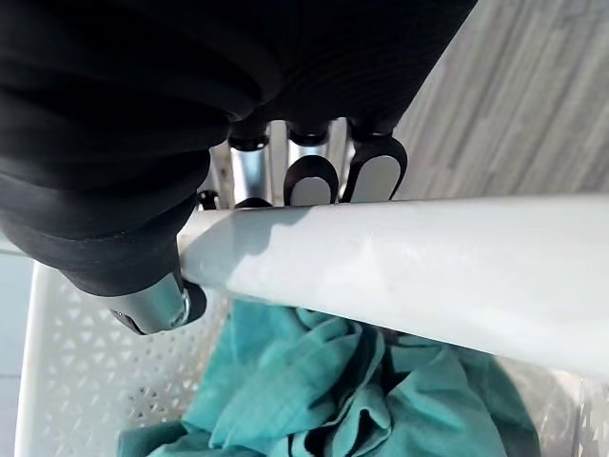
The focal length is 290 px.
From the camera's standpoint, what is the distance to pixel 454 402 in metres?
0.12

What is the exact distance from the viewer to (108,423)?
16.3 centimetres

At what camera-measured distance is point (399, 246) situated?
66 millimetres

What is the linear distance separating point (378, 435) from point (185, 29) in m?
0.15

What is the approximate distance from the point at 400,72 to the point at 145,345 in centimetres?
17.4

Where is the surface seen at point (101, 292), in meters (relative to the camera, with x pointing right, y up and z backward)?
(-0.046, -0.013, -0.069)

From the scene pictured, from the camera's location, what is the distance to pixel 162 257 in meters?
0.07

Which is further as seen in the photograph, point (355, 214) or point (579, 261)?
point (355, 214)

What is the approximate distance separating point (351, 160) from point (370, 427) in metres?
0.11

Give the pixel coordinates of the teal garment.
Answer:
(333, 400)

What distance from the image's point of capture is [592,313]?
1.91 inches

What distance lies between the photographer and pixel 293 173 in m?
0.10

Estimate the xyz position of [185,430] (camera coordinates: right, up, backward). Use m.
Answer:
(-0.069, -0.119, -0.180)

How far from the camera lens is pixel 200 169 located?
0.06 meters

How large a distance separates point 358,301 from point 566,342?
0.04 meters

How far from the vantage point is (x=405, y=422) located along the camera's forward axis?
0.12 m

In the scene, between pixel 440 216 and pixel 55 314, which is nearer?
pixel 440 216
